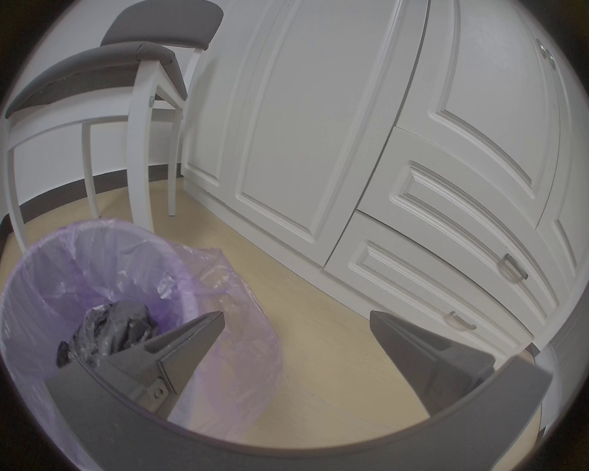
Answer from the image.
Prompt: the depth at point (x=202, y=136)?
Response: 19.8 inches

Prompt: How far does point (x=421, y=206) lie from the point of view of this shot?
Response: 9.9 inches

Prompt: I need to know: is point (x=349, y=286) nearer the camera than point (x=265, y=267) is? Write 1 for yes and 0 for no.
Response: 1

